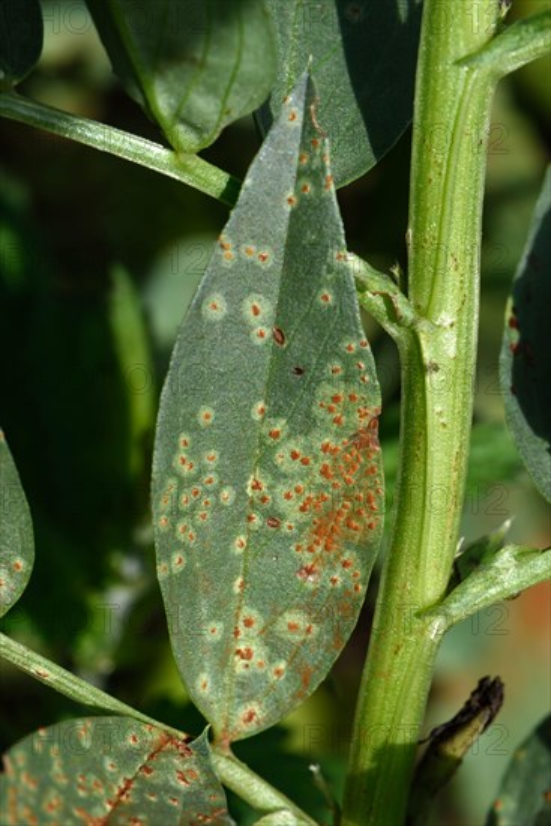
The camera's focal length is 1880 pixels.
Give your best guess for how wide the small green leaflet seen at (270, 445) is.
0.021 metres
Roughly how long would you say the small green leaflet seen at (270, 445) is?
0.062 metres
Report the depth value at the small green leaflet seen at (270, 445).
0.177 metres
